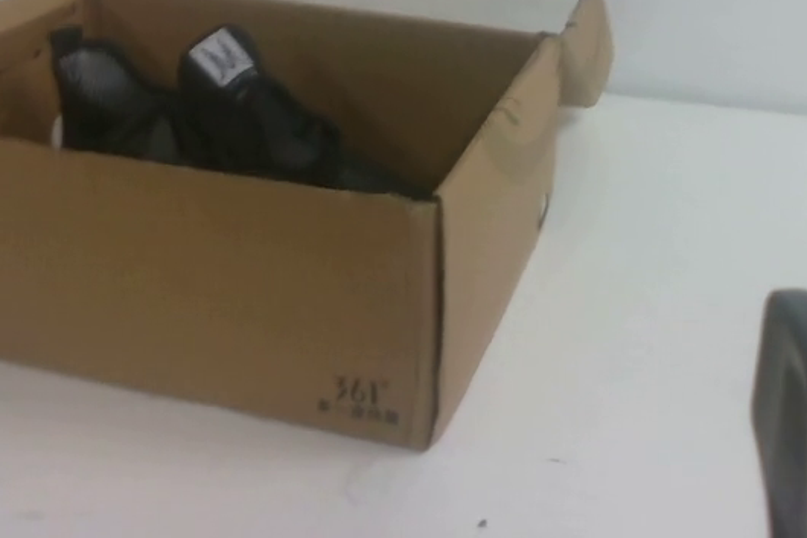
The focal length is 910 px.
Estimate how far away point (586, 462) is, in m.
0.391
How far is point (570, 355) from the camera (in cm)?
45.7
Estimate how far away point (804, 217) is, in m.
0.599
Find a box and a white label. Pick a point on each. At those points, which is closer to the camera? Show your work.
Box: at (332, 310), depth ≈ 36.4 cm
White label: at (221, 57), depth ≈ 50.9 cm
Comparison: 36.4 < 50.9
Answer: box
